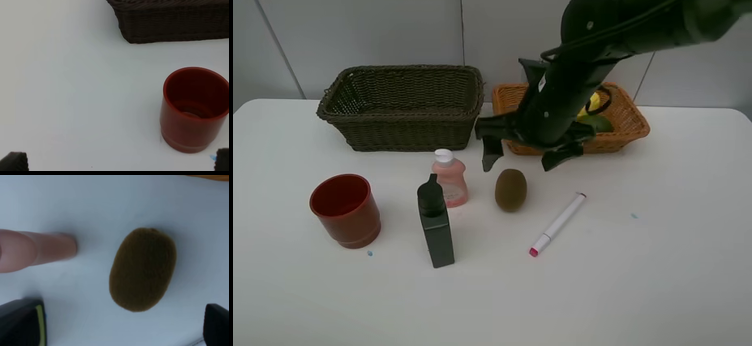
<question>Does the red cup at 197,106 lie closer than 20 centimetres to the tips of the claw?
Options: No | Yes</question>
<answer>No</answer>
